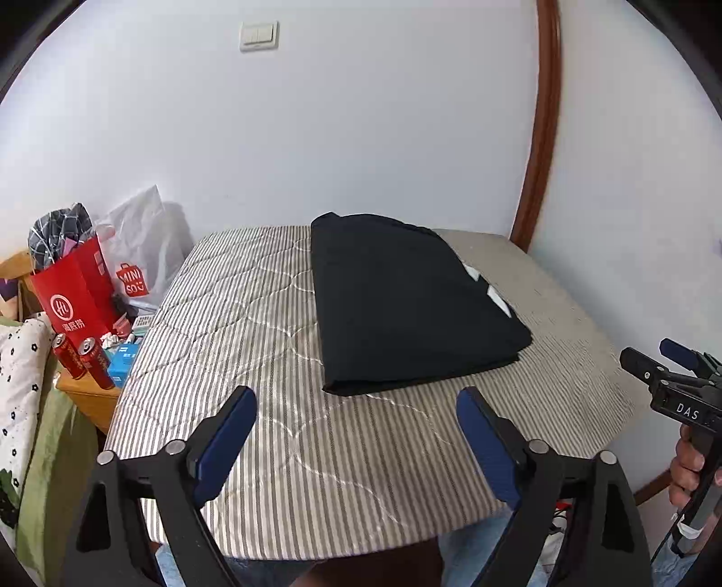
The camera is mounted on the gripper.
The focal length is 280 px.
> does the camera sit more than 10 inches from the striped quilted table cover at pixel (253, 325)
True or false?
True
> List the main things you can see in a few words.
Folded black cloth, striped mattress, shopping bags, drink cans, pillow, gripper jaws
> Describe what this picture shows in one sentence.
A folded black garment lies on a striped quilted surface in a white-walled room, with gripper jaws in the foreground and shopping bags and drink cans off to the left.
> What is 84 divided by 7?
It is 12
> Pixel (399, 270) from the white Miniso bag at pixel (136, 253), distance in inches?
23.2
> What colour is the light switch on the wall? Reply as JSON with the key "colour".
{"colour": "white"}
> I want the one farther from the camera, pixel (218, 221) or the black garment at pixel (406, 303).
pixel (218, 221)
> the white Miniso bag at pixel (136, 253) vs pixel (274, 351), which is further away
white Miniso bag at pixel (136, 253)
